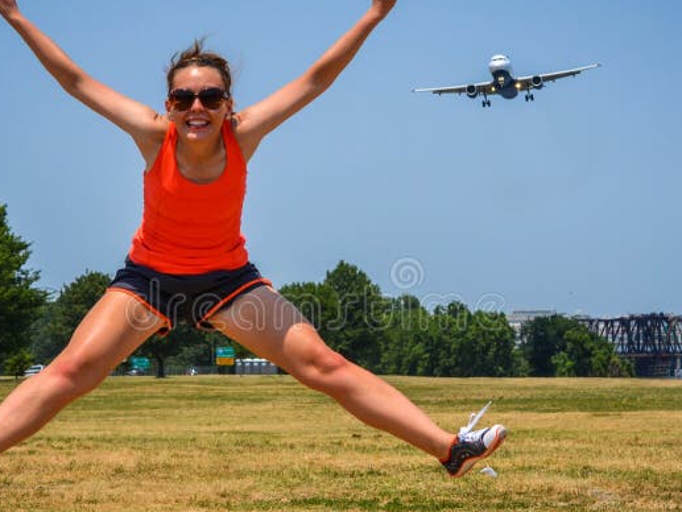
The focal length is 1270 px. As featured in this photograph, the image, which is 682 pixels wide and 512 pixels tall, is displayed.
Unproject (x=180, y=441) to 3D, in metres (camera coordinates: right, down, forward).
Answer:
(-3.47, 4.00, 27.21)

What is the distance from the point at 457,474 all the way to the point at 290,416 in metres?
32.6

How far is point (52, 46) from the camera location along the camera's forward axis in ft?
22.8

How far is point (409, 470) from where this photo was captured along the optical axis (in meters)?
20.2

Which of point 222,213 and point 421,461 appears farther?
point 421,461

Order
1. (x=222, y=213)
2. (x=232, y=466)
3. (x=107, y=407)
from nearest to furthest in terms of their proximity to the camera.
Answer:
(x=222, y=213) → (x=232, y=466) → (x=107, y=407)

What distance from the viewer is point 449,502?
16262mm

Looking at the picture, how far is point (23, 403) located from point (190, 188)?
1425 mm

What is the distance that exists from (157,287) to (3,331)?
7463 centimetres

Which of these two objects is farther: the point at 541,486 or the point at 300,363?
the point at 541,486

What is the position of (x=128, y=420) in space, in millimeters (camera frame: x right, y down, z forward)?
(-6166, 4767, 36612)

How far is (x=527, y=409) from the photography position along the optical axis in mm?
42890

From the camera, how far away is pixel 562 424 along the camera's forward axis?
33.3m

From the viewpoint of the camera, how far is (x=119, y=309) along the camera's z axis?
6.80 meters

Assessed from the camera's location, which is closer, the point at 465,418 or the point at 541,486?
the point at 541,486

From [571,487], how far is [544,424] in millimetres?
15701

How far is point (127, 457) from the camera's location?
23057 millimetres

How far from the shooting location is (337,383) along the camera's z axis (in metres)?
6.84

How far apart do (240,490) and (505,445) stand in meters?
8.83

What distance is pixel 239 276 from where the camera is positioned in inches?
276

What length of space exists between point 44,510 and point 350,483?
4891mm

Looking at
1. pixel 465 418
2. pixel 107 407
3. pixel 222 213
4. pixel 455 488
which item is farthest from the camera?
pixel 107 407

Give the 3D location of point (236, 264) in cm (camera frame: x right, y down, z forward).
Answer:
(-58, 5, 703)
